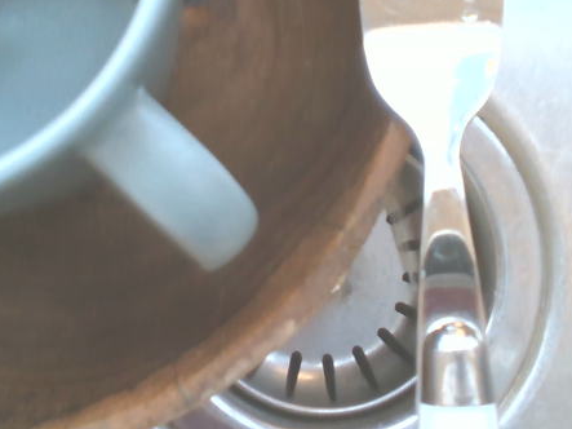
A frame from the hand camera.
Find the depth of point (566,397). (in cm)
20.8 centimeters
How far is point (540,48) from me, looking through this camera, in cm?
21.2 centimeters
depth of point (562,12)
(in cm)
21.2 centimeters
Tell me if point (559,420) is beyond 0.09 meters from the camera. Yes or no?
yes
